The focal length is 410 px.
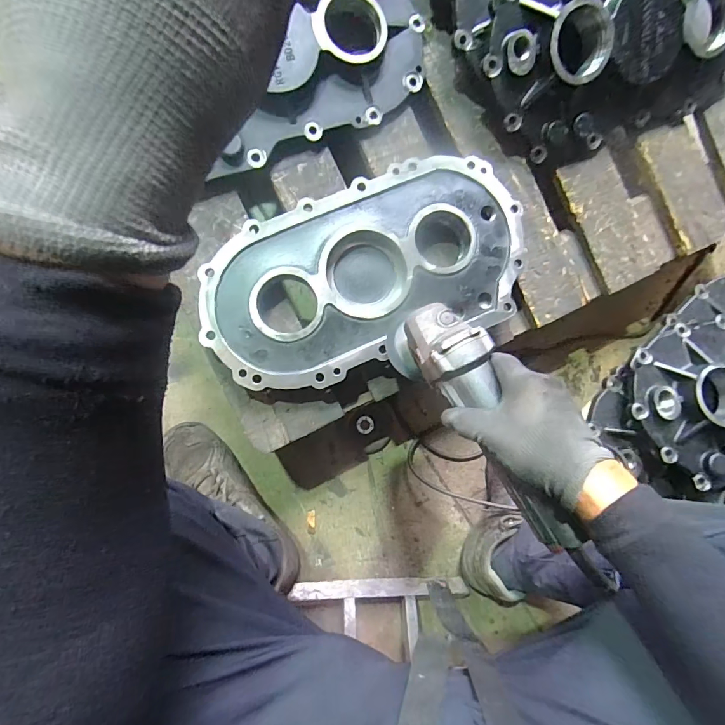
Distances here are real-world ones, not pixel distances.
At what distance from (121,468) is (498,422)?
0.298 m

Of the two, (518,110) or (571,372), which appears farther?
(571,372)

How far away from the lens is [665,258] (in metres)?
0.621

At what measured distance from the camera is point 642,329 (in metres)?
0.767

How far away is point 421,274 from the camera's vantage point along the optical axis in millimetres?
509

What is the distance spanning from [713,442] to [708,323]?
17.5 cm

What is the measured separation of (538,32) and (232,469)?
690mm

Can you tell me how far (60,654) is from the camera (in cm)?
11.4

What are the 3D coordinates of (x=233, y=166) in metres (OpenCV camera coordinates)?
(-0.155, -0.235, 0.491)

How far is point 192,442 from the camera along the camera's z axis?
0.588 metres

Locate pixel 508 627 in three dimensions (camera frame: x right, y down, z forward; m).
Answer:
(0.252, 0.459, 0.709)

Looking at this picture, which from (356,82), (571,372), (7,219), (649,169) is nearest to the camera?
(7,219)

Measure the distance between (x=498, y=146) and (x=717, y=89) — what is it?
34.9 centimetres

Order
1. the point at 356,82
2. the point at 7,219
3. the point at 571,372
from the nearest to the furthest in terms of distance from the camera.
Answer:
1. the point at 7,219
2. the point at 356,82
3. the point at 571,372

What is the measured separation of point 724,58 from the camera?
0.572 m

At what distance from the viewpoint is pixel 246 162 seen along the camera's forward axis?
1.635ft

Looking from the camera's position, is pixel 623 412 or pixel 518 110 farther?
pixel 623 412

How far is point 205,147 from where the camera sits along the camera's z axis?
4.32 inches

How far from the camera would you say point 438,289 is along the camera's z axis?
51.1 centimetres

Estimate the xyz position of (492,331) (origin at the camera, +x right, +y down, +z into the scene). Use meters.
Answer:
(0.184, -0.044, 0.580)

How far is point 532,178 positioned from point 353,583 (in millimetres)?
669

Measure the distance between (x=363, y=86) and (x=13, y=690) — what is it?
0.607 meters

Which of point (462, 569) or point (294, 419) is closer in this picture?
point (294, 419)
